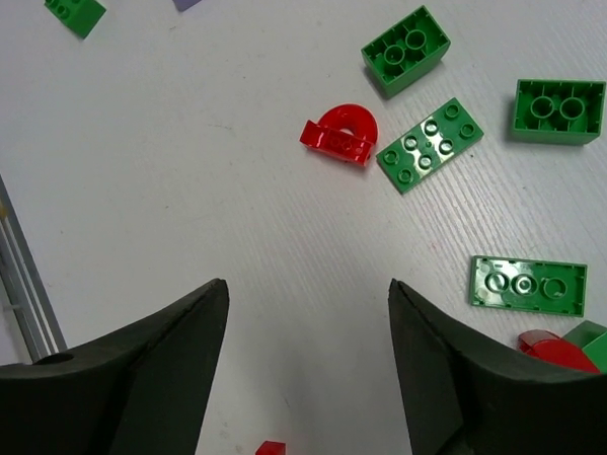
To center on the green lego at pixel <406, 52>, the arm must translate right.
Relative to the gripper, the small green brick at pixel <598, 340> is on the right.
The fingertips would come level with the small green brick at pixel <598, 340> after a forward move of 14 mm.
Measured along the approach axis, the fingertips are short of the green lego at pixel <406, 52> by 180 mm.
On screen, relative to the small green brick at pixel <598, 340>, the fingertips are higher.
